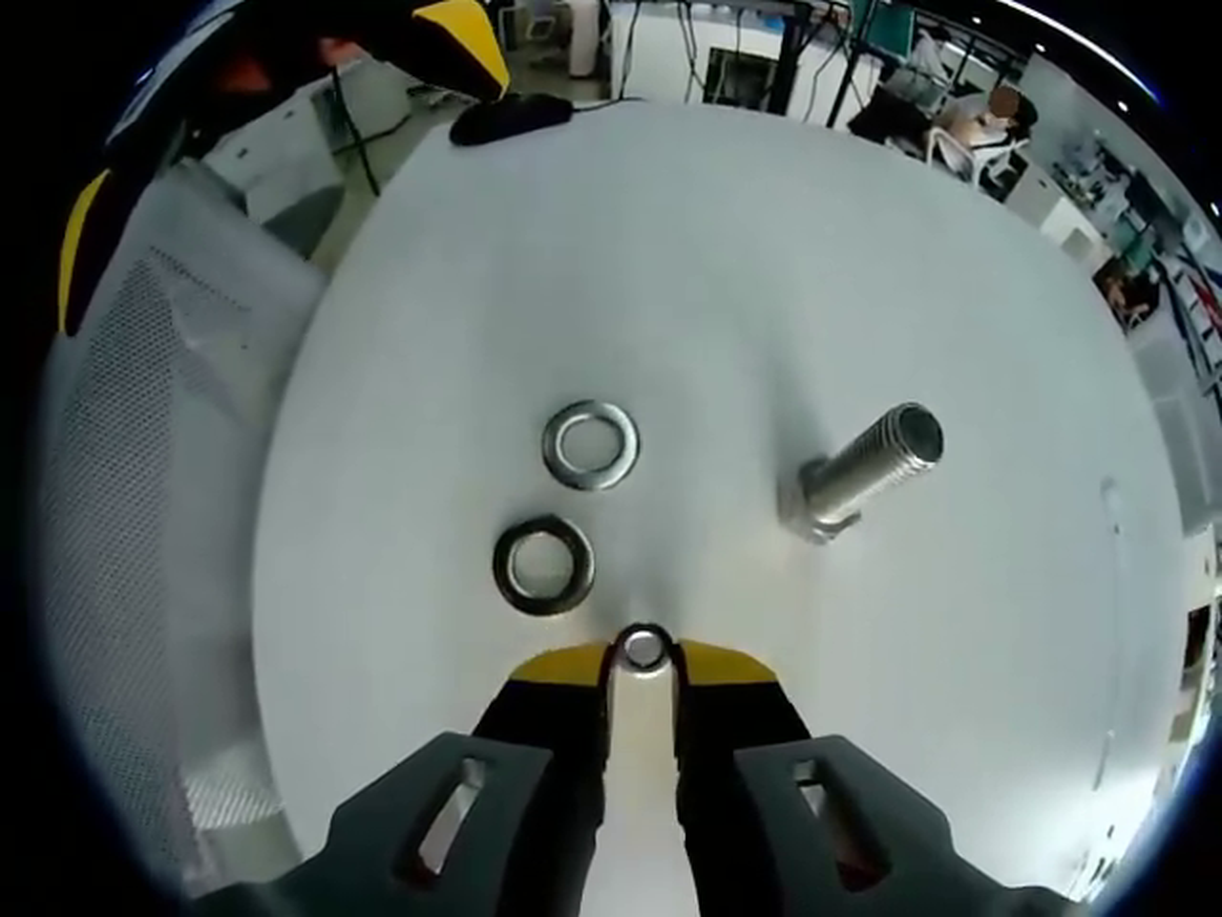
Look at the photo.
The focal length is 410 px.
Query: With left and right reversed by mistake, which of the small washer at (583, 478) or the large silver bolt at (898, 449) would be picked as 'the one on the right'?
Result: the small washer
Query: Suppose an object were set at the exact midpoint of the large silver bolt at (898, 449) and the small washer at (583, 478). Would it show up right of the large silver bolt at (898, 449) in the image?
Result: no
